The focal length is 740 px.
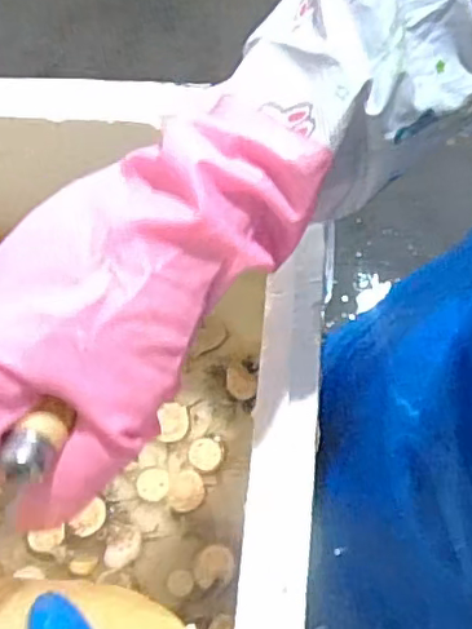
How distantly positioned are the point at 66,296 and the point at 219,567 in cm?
40.7

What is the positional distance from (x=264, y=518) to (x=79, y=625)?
143mm

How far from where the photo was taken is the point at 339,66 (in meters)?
0.26

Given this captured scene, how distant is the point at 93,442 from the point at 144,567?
37.5 centimetres

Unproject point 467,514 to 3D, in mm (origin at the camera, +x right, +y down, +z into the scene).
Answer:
(101, 86, 320)

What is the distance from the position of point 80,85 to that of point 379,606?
35.7 centimetres

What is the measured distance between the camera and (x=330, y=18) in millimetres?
272

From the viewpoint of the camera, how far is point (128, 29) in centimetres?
189.6

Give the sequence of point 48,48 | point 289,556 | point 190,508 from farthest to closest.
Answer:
1. point 48,48
2. point 190,508
3. point 289,556

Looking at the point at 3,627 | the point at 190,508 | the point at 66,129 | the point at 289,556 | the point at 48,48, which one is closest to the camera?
the point at 3,627

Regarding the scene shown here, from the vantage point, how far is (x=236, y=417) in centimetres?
64.3

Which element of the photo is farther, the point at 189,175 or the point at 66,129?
the point at 66,129

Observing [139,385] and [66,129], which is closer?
[139,385]

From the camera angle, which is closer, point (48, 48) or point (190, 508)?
point (190, 508)

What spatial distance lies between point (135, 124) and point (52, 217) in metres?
0.18

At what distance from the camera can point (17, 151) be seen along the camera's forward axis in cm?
49.9

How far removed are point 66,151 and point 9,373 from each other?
269mm

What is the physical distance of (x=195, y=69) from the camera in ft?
6.82

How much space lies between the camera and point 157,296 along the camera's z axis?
0.875 ft

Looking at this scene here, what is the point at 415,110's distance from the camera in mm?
282

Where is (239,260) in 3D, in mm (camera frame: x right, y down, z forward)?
(2, -21, 271)

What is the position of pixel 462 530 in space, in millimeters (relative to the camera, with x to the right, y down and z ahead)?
(99, 93, 321)

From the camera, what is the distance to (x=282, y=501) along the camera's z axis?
38.3 centimetres
